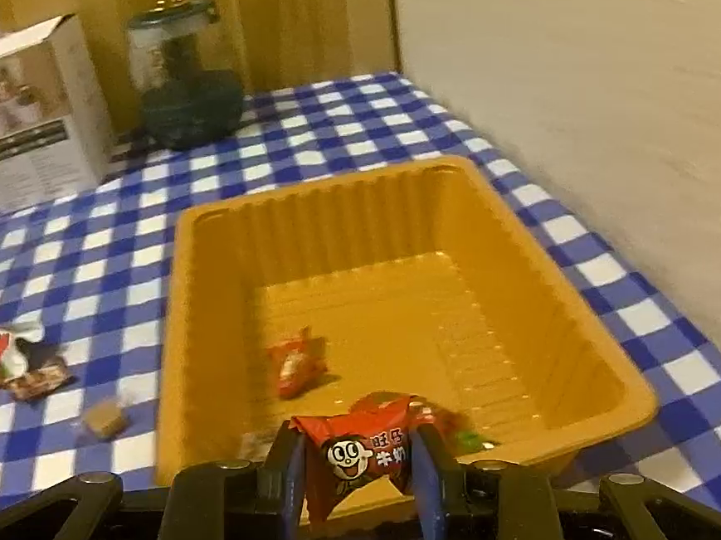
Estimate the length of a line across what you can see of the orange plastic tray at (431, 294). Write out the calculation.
Real size ≈ 22.5 cm
Edge pixels: (168, 323), (592, 311)
Size in pixels = √((592 − 168)² + (323 − 311)²) = 424 px
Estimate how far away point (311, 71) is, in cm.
80.0
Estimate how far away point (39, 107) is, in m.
0.582
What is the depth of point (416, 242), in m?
0.461
